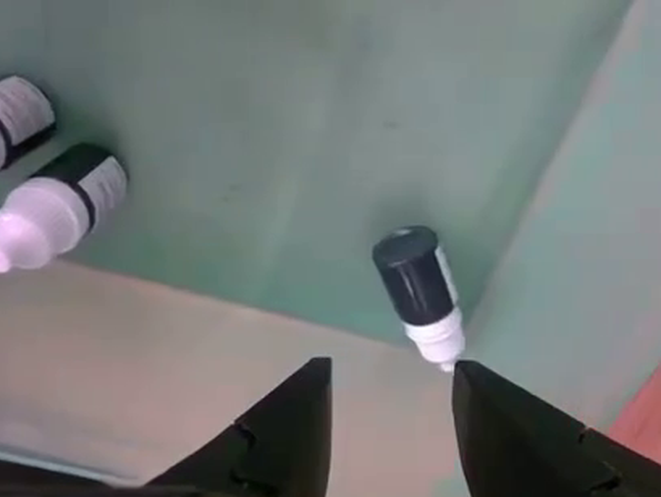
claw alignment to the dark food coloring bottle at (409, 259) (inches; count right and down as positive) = (0.2, -0.7)
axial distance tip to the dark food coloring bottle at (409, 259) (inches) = 1.5
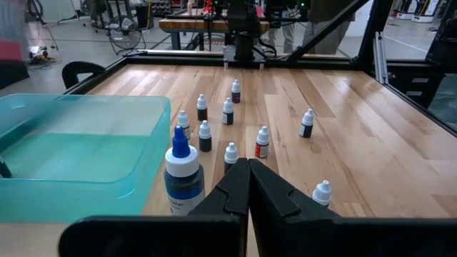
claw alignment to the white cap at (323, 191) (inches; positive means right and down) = (3.3, 3.2)
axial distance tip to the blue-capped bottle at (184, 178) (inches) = 2.6
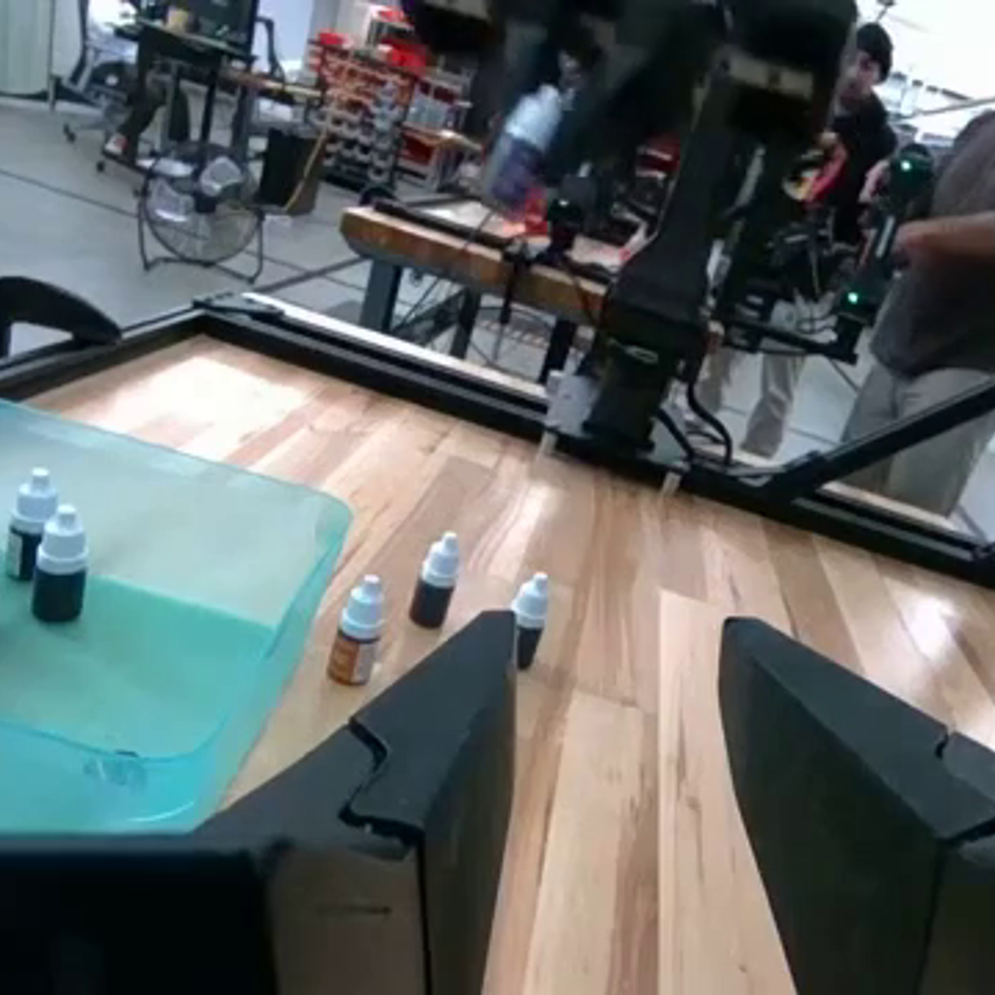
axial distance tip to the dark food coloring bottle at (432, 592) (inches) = 11.7
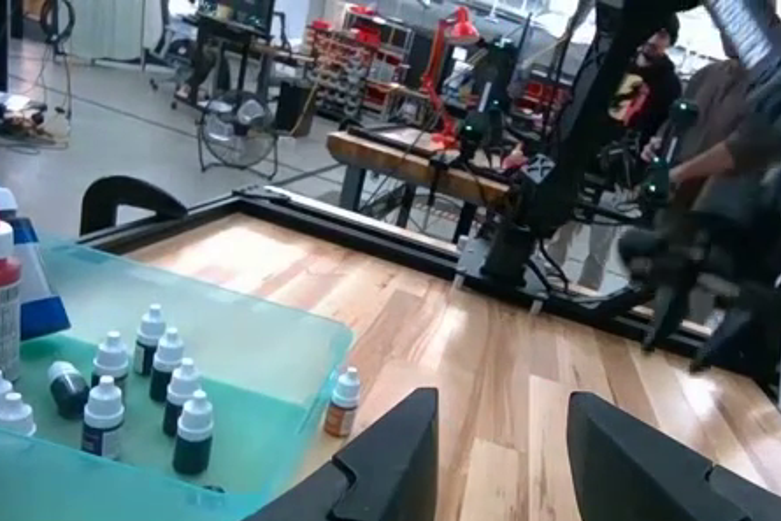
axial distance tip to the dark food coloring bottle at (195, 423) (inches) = 6.7
